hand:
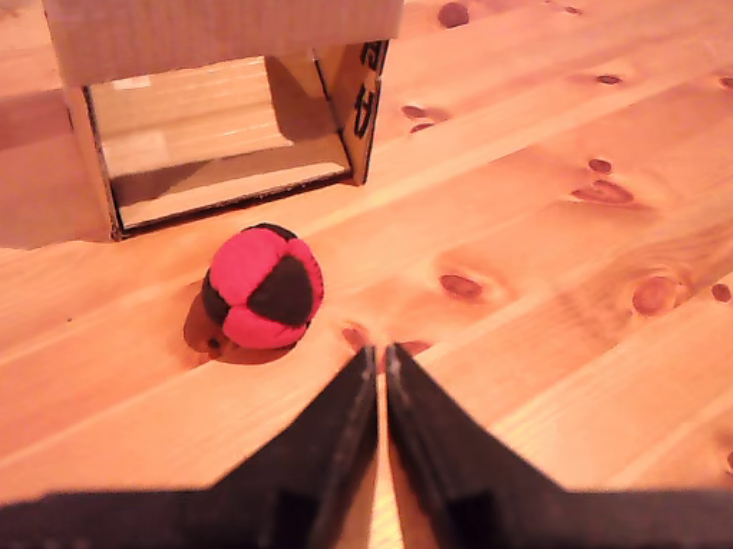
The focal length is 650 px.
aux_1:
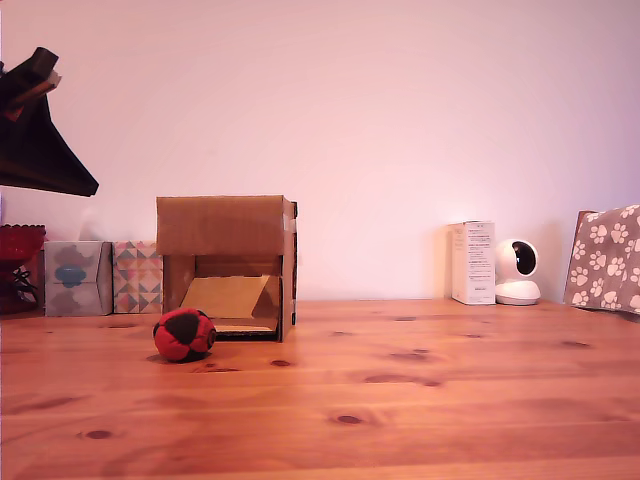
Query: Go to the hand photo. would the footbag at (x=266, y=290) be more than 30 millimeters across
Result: yes
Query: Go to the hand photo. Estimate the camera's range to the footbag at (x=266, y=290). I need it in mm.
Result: about 288 millimeters
